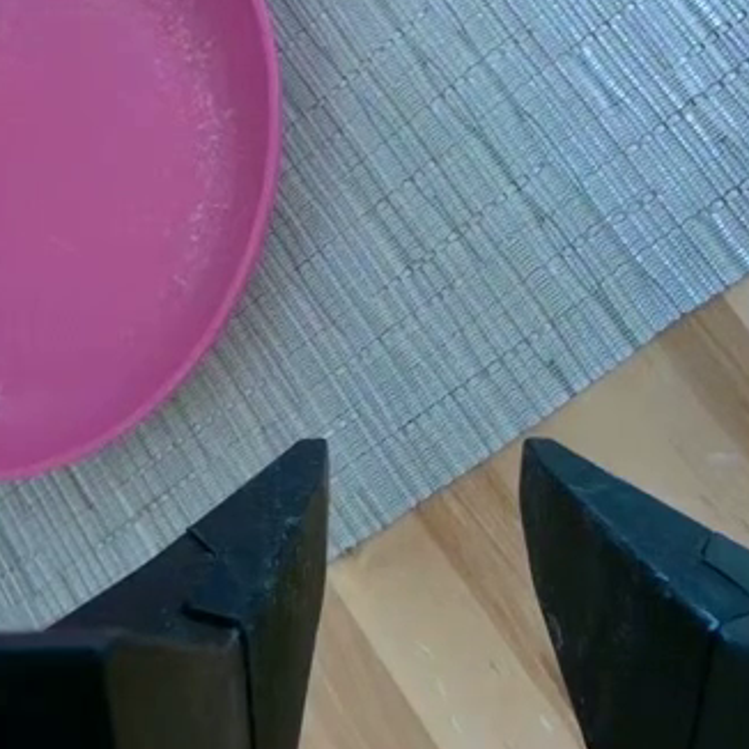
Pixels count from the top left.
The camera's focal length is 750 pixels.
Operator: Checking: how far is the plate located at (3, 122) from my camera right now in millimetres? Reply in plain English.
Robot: From the viewpoint of this photo, the plate is 236 mm away.
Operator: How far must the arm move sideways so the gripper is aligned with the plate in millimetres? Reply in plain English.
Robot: The TCP must translate sideways to align with the plate, by 127 mm left.
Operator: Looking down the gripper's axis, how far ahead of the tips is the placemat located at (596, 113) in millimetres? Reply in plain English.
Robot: The placemat lies ahead of the gripper tips, along the gripper axis, by 106 mm.
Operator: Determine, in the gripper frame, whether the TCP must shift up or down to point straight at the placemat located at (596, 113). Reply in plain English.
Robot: In the end effector's frame, pointing straight at the placemat located at (596, 113) requires the gripper to move up.
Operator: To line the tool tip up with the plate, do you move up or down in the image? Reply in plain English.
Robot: Seen from the hand camera, aiming at the plate calls for a shift up.
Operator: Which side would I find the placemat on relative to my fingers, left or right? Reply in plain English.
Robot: With respect to the fingers, the placemat is located on the right.
